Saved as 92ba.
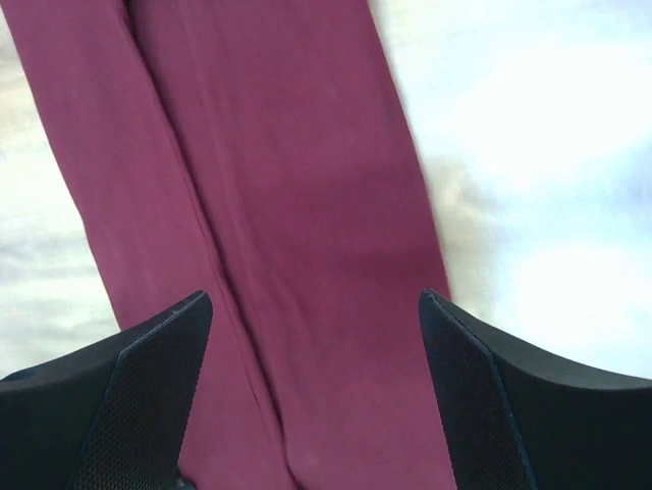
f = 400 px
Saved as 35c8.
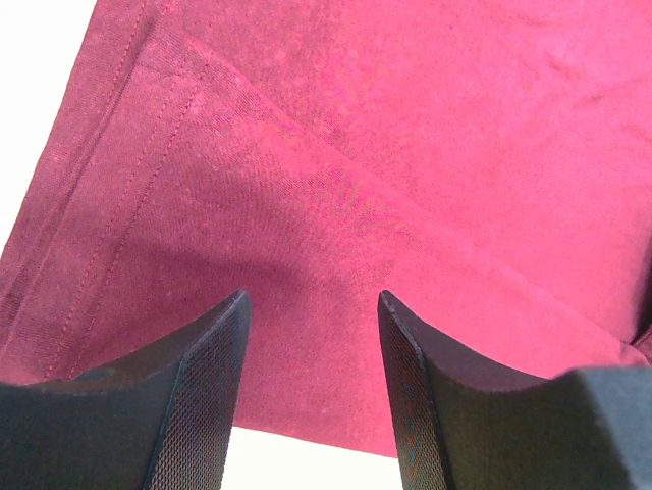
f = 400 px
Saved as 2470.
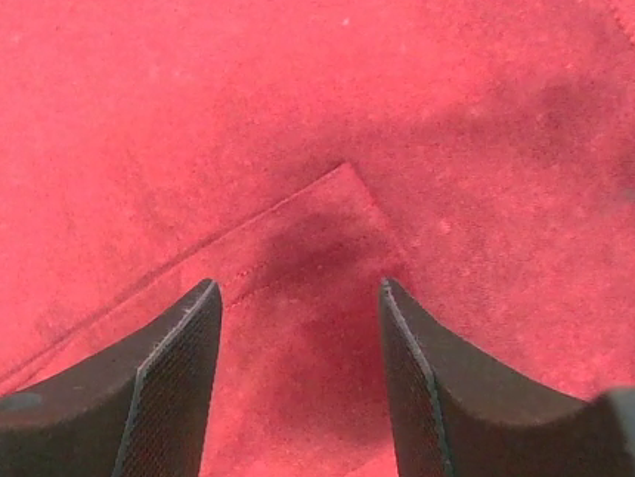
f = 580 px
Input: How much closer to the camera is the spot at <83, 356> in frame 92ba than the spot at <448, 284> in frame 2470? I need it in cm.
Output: 9.1
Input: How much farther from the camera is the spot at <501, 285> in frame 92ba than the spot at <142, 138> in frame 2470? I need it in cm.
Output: 4.6
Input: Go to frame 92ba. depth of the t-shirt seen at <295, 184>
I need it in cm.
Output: 23.7
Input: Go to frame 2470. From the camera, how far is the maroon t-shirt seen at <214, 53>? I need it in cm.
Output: 16.7
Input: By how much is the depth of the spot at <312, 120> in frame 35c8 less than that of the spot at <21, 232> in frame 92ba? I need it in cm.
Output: 15.4
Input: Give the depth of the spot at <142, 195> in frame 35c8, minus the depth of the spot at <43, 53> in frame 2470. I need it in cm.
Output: -2.3
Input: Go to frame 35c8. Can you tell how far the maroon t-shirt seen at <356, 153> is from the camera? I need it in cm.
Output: 18.1
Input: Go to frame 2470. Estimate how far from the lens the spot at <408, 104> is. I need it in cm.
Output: 16.7
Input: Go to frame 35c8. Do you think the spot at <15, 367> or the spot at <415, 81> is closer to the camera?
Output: spot at <15, 367>
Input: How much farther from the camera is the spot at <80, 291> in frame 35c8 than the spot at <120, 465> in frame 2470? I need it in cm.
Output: 6.4
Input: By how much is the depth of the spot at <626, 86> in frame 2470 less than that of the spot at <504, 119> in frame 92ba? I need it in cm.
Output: 4.0
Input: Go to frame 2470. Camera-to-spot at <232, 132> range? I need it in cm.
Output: 17.2
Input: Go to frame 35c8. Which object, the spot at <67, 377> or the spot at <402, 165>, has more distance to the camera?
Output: spot at <402, 165>
